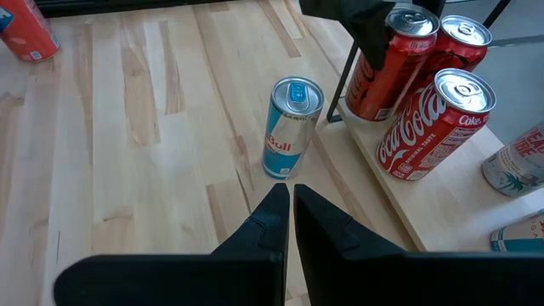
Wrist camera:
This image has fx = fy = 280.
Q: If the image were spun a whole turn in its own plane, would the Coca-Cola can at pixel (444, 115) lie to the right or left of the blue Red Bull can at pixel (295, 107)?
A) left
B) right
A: B) right
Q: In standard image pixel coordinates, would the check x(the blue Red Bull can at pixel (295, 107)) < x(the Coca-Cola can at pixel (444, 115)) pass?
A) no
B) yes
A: B) yes
